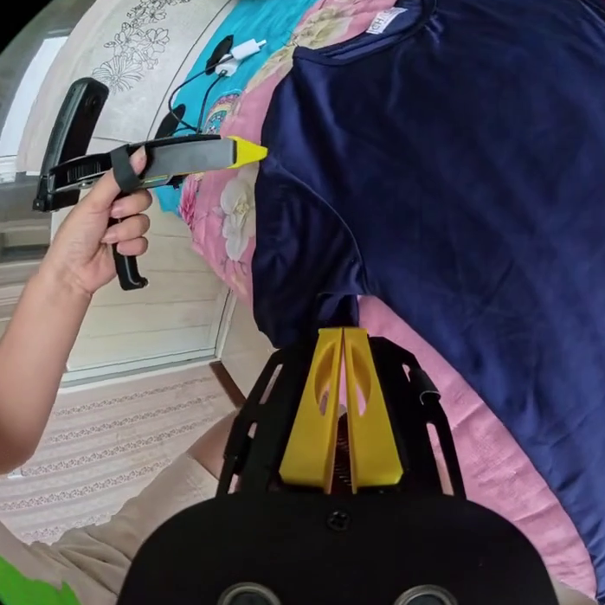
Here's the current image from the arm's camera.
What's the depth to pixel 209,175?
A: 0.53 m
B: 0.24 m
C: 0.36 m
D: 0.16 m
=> C
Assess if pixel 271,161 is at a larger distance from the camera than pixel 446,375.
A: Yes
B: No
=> A
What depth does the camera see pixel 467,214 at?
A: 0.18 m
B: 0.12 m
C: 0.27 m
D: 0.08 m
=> B
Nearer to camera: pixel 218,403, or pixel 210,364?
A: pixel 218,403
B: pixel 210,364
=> A
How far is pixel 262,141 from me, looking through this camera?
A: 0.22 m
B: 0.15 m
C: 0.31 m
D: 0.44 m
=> A
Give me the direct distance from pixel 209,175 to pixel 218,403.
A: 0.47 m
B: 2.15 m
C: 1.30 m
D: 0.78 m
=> C
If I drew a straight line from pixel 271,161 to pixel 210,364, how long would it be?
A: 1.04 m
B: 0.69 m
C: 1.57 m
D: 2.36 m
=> C
